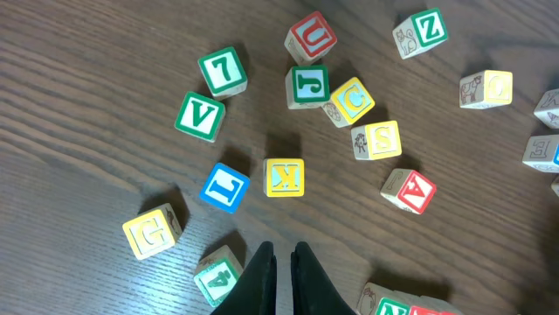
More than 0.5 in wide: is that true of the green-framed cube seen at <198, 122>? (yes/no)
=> Yes
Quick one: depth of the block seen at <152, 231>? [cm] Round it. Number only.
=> 21
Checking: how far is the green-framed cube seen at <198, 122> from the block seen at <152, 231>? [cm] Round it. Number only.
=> 9
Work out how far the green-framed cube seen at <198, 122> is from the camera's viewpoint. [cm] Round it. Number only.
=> 22
